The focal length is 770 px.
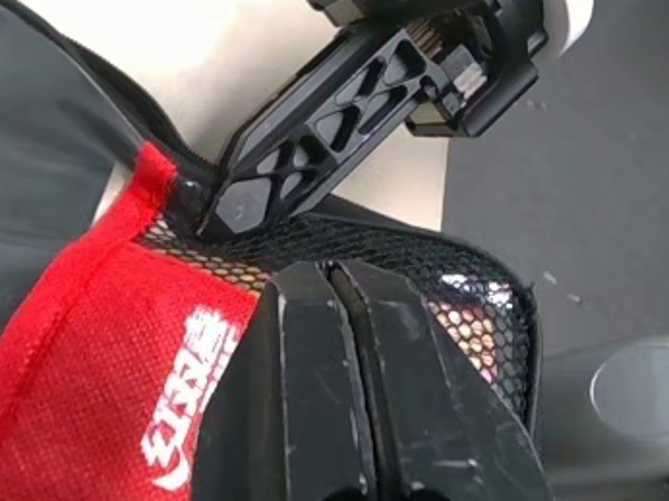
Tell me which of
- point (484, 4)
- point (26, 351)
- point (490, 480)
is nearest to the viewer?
point (490, 480)

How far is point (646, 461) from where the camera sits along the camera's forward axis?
1.200ft

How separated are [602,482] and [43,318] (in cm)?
30.5

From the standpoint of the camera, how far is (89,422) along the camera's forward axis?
0.495 feet

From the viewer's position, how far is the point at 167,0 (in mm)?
277

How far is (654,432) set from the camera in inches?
14.34

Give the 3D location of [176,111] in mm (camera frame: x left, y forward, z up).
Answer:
(51, 242, 45)

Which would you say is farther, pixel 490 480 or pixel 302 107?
pixel 302 107

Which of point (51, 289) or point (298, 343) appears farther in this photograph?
point (51, 289)

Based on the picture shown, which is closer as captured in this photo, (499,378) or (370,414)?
(370,414)

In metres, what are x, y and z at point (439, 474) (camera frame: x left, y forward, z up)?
(-0.008, 0.063, -0.018)

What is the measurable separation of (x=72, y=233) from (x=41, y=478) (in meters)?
0.067

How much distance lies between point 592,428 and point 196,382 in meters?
0.270

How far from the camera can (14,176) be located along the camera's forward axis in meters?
0.193

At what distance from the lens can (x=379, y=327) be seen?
2.98 inches

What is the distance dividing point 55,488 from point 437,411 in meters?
0.104

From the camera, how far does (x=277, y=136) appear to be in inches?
7.44

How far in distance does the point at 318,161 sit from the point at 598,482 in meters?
0.259

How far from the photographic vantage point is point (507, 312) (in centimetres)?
20.1

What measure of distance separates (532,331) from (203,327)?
8.6 centimetres

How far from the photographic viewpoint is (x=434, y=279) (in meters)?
0.200

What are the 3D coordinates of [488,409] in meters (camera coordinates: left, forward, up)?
(-0.013, 0.070, -0.014)

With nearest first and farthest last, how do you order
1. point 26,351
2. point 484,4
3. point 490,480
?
point 490,480, point 26,351, point 484,4
